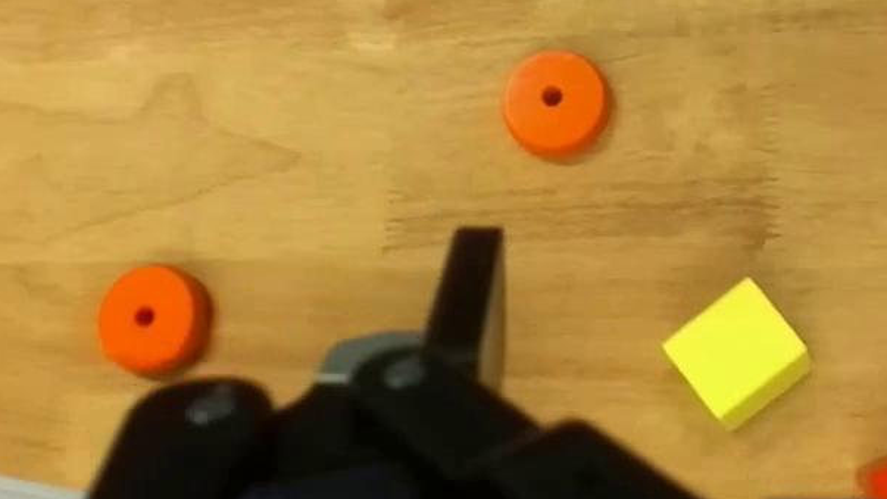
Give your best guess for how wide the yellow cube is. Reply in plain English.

Roughly 1.3 inches.

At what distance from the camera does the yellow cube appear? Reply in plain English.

Close to 12.7 inches.

